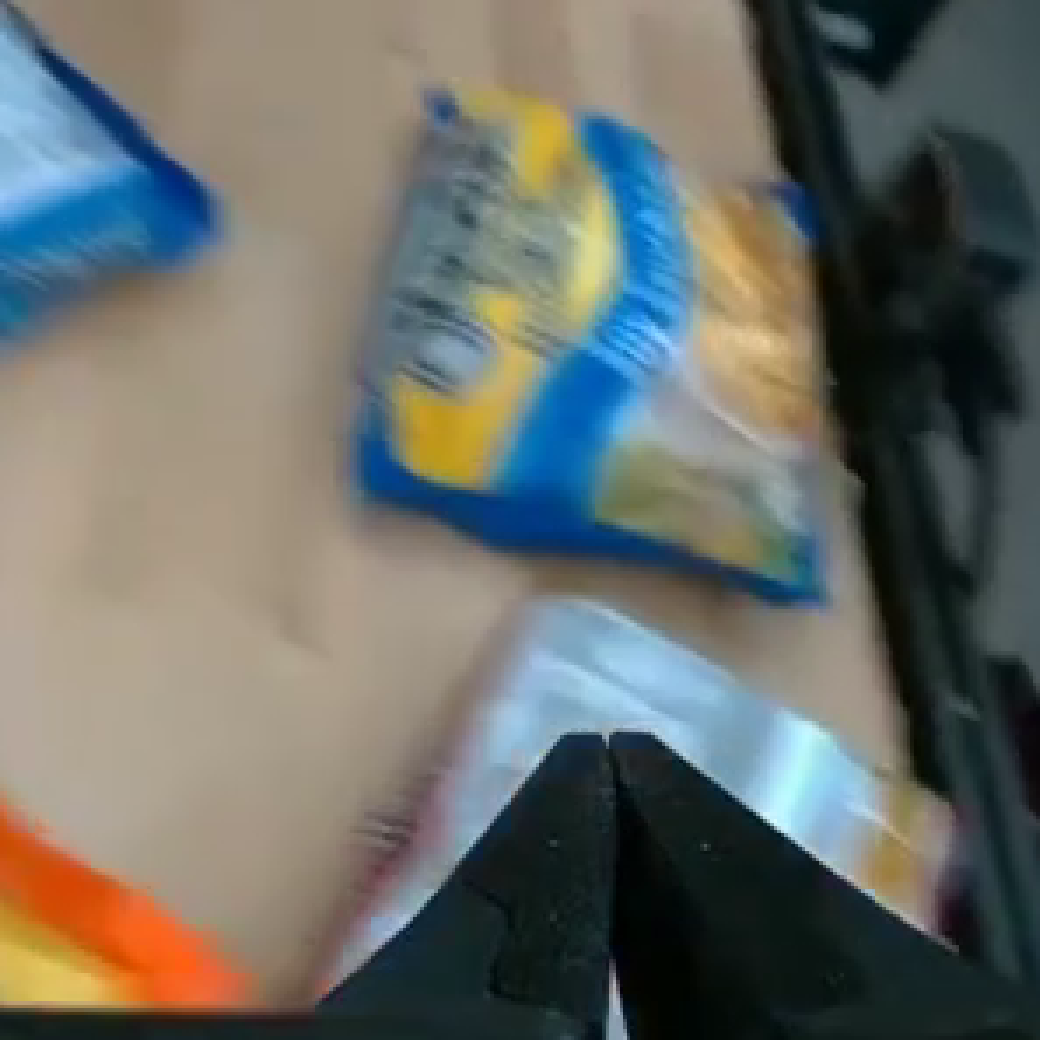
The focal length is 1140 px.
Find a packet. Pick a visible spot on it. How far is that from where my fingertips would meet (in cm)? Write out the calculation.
Where the fingertips would meet: at (599, 777), depth ≈ 11.0 cm
Packet: at (597, 376), depth ≈ 26.4 cm
Ahead = object depth - fingertip depth = 26.4 - 11.0 = 15.4 cm
Right of the fingertips ≈ 1.4 cm
Down from the fingertips ≈ -6.6 cm
Straight-line distance = sqrt(ahead^2 + right^2 + down^2) = sqrt(15.4^2 + 1.4^2 + (-6.6)^2) = 16.8 cm
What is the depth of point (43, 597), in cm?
23.3
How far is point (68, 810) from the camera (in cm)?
21.4
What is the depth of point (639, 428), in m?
0.263
